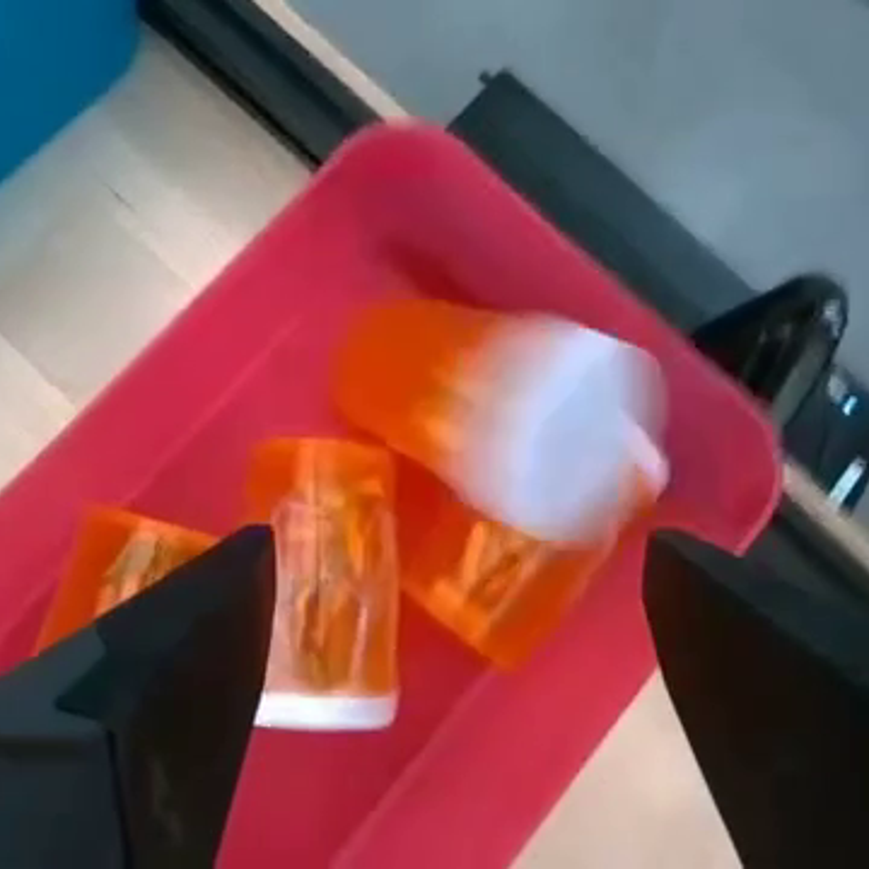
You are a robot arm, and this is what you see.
Question: Is the orange translucent medicine bottle seen at 512,399 inside 0.1 metres of the manipulator's finger tips?
Answer: yes

